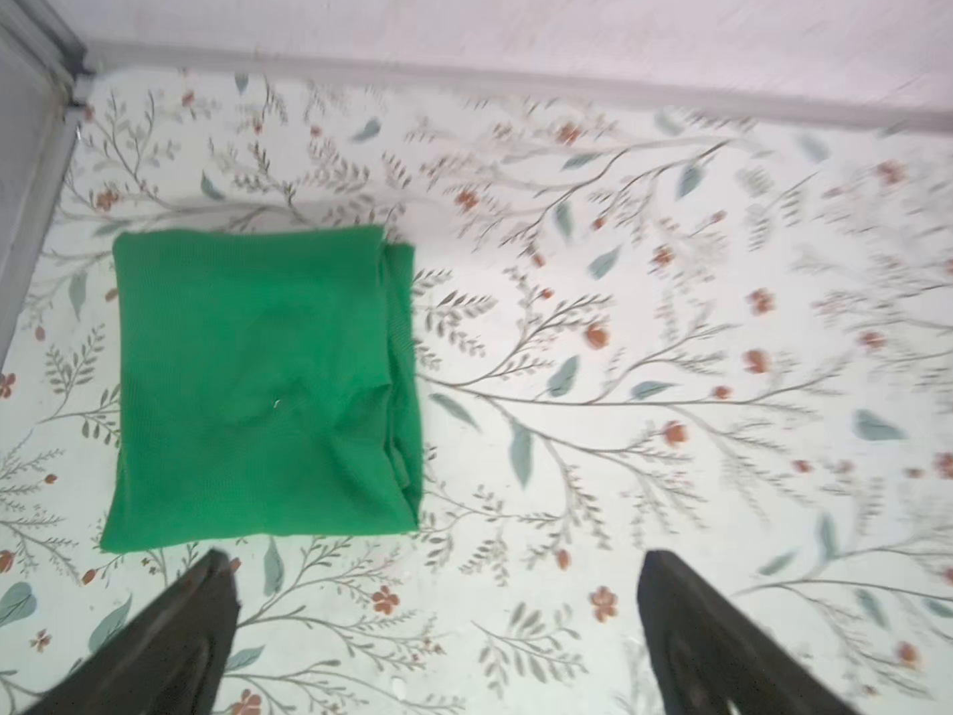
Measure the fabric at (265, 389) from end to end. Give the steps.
Actual size ≈ 17.1 cm
Endpoints: (121, 392), (412, 386)
Size in pixels = √((412 - 121)² + (392 - 386)²) = 291 px
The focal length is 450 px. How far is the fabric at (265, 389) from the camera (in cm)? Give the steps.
Depth = focal length · actual size / size in pixels = 450 · 17.1 / 291 = 26.4 cm
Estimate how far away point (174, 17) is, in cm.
35.3
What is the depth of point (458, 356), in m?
0.300
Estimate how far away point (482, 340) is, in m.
0.303
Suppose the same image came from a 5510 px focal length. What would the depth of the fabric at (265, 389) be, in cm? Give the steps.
Depth = focal length · actual size / size in pixels = 5510 · 17.1 / 291 = 323.8 cm
